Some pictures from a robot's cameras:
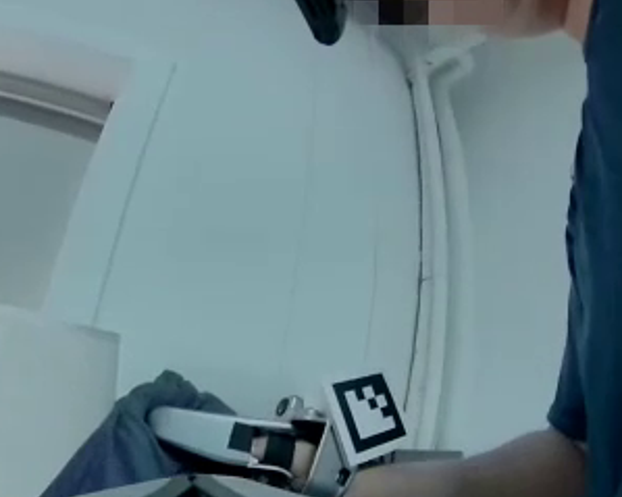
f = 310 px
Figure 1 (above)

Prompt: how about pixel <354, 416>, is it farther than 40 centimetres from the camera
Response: No.

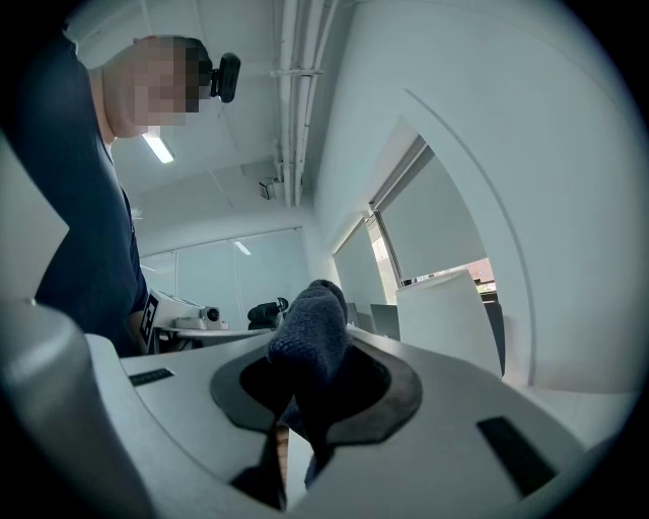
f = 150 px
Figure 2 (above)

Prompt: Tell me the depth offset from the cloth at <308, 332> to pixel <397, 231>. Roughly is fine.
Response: 95 centimetres.

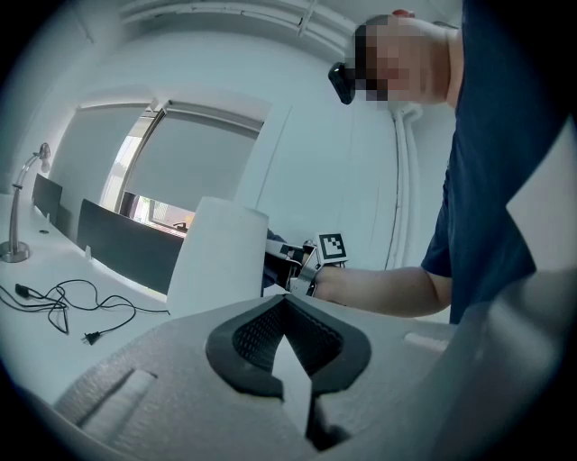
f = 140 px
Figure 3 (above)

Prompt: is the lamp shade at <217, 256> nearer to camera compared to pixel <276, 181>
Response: Yes.

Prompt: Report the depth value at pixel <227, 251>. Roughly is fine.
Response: 18 centimetres.

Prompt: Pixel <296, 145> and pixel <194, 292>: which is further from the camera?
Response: Pixel <296, 145>.

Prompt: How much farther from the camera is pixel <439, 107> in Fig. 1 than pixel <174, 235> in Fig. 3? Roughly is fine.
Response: 122 centimetres.

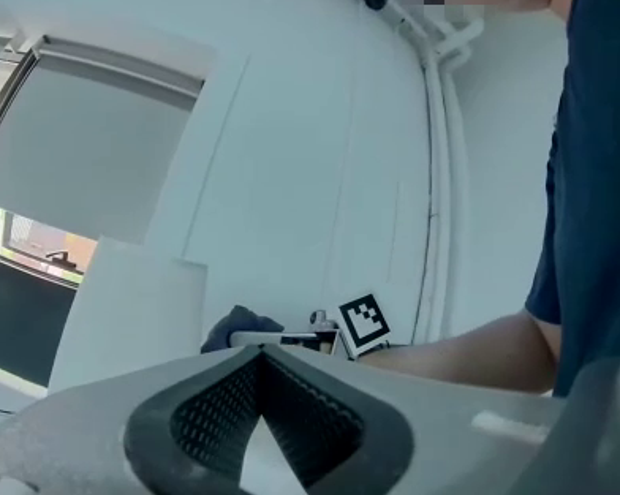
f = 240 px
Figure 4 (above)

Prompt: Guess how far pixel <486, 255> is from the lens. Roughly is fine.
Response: 106 centimetres.

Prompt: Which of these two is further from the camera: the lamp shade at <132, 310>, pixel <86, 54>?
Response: Pixel <86, 54>.

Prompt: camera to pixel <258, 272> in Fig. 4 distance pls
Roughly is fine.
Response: 65 centimetres.

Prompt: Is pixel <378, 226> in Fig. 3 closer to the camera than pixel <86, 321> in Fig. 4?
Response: No.

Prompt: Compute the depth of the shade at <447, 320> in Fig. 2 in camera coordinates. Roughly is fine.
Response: 15 centimetres.

